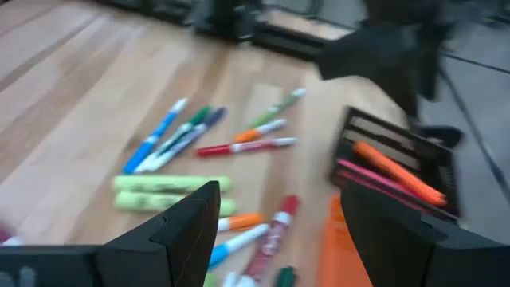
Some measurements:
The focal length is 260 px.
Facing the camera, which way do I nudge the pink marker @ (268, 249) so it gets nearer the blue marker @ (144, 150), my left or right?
right
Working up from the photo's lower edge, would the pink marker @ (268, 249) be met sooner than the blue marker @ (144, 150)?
yes
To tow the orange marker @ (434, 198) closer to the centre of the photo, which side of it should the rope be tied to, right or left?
left
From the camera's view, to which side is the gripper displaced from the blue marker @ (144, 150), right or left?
right
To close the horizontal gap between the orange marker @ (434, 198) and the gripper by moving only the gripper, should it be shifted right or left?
right
